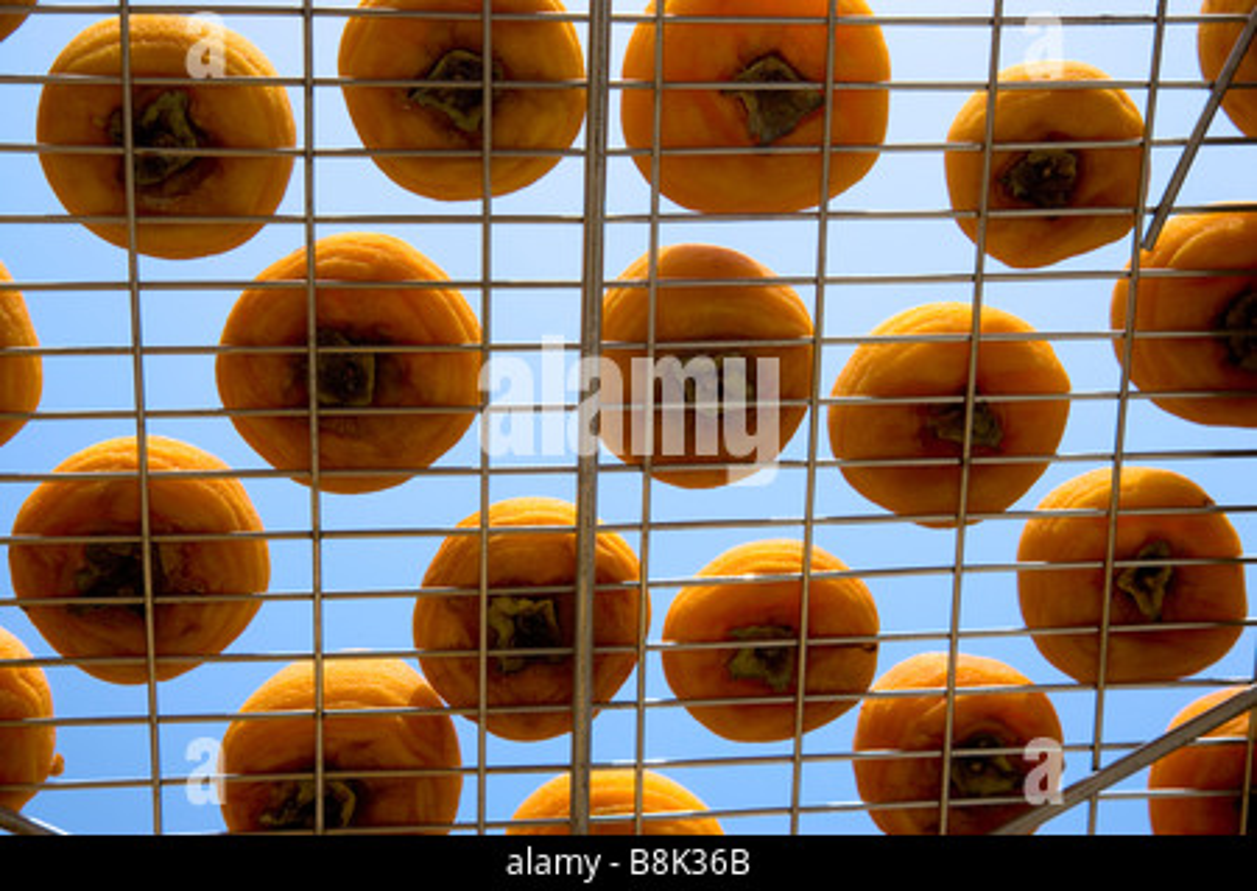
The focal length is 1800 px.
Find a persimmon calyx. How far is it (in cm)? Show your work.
Position in the image: (305, 805)
Edge pixels: (261, 814), (361, 797)
Size in pixels = √((361 − 261)² + (814 − 797)²) = 101 px
Real size ≈ 2.7 cm
Distance = focal length × real size / size in pixels = 1800 × 2.7 / 101 = 48.1 cm
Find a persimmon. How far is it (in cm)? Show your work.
Position in the image: (353, 364)
Edge pixels: (219, 389), (479, 339)
Size in pixels = √((479 − 219)² + (389 − 339)²) = 265 px
Real size ≈ 6.9 cm
Distance = focal length × real size / size in pixels = 1800 × 6.9 / 265 = 46.9 cm
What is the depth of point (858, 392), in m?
0.485
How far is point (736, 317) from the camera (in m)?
0.474
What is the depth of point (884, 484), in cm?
48.9
